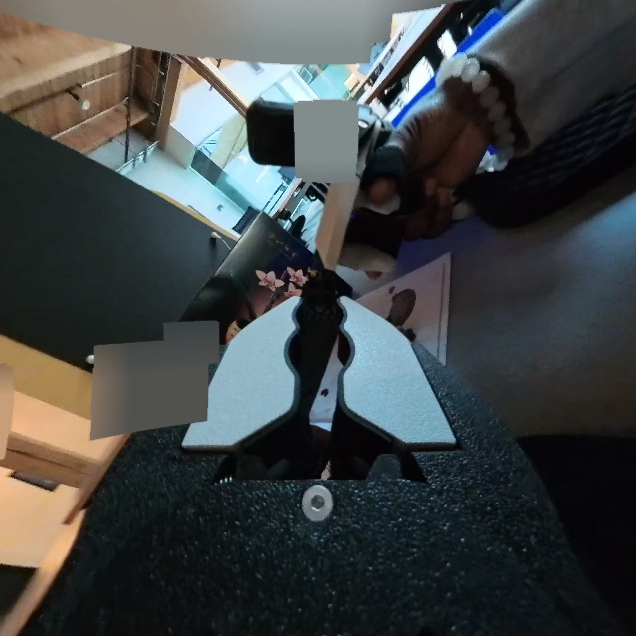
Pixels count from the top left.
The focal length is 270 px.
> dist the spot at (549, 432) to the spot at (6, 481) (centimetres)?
379.8 centimetres
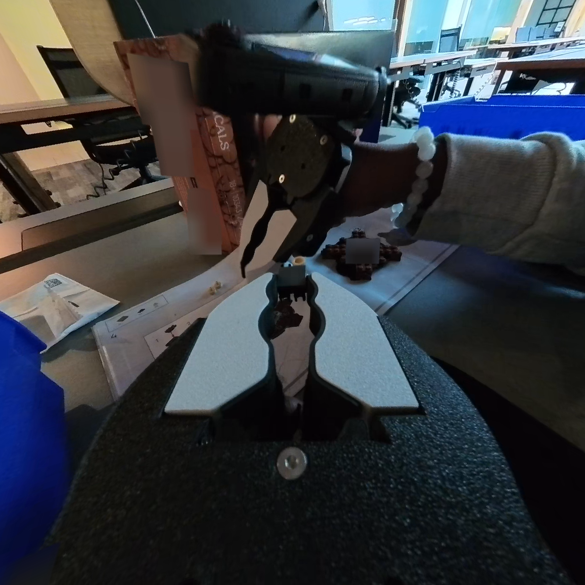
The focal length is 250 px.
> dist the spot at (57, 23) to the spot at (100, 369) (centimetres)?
438.1 centimetres
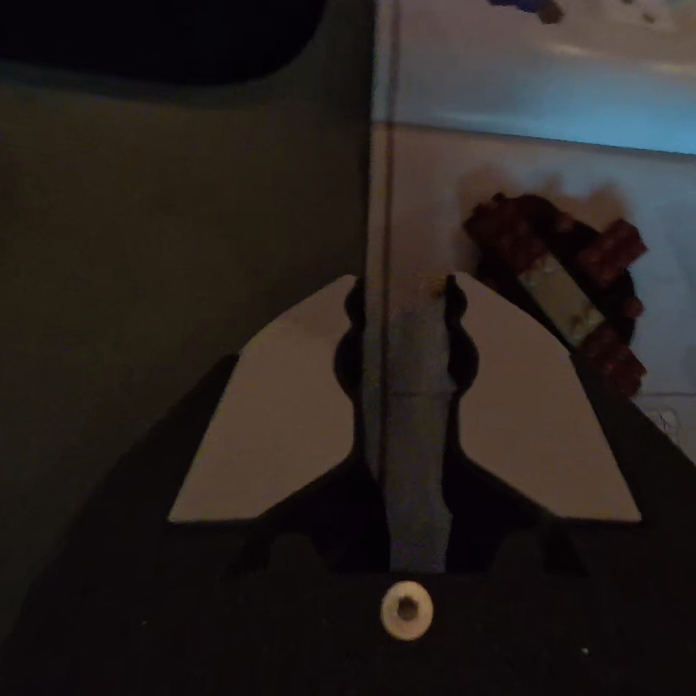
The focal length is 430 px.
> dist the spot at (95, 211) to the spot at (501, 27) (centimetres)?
16.4 centimetres
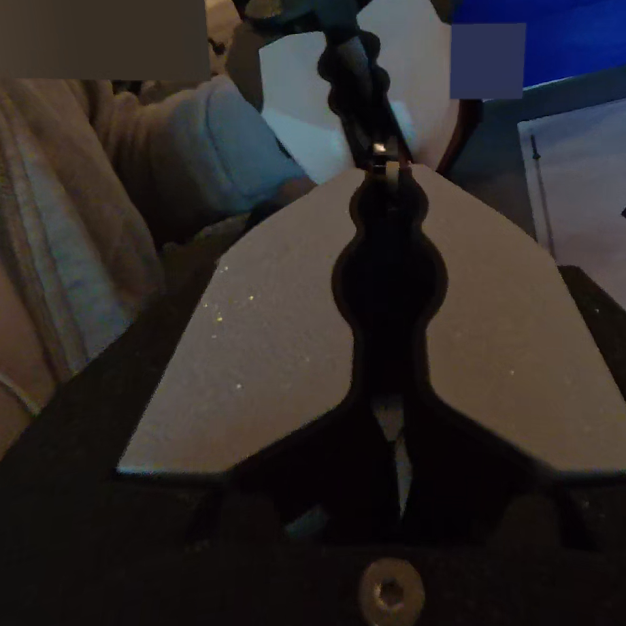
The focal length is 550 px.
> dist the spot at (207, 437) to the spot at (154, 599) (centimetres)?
1.9 centimetres
